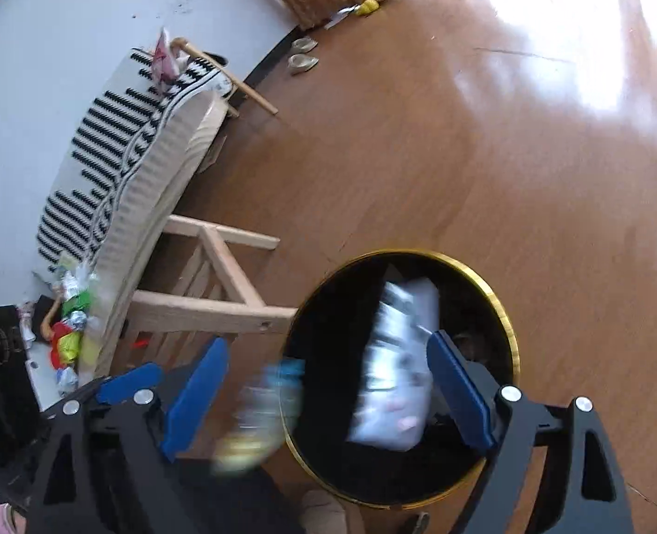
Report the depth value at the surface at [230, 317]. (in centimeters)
Somewhere near 37.6 centimeters.

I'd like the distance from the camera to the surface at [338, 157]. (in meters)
It's 0.811 meters away.

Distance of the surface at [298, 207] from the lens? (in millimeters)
I'd say 842 millimeters.

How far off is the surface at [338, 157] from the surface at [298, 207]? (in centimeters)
roughly 19.4 centimeters

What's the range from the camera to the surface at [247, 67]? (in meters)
Somewhere near 1.563 meters.

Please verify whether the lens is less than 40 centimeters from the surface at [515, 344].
yes

